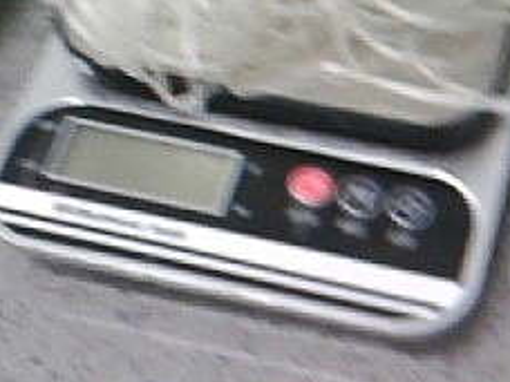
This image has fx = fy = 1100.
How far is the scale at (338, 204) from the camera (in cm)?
32.7
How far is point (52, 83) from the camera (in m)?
0.34
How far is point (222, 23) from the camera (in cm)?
31.6
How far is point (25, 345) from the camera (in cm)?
32.3
